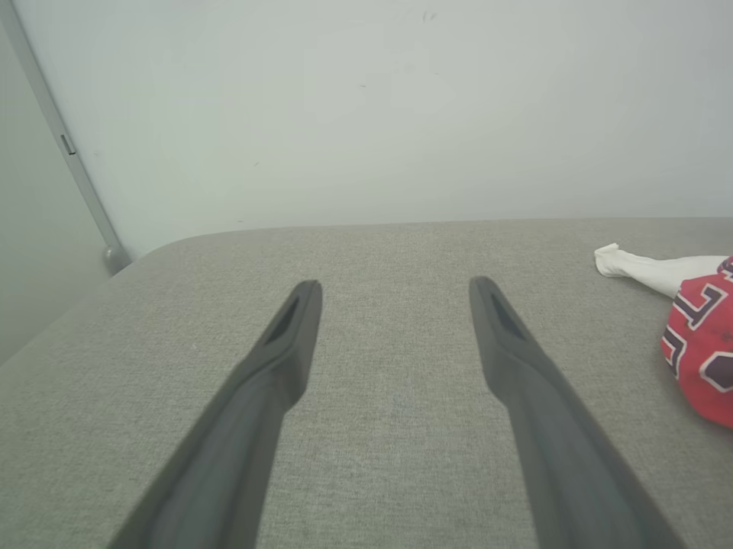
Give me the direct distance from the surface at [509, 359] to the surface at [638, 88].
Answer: 67.3 centimeters
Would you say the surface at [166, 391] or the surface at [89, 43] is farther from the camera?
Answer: the surface at [89, 43]
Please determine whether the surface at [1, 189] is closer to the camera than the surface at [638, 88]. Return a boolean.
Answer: false
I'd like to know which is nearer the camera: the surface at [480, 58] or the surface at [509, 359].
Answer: the surface at [509, 359]
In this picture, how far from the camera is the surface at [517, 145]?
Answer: 59.5 centimeters
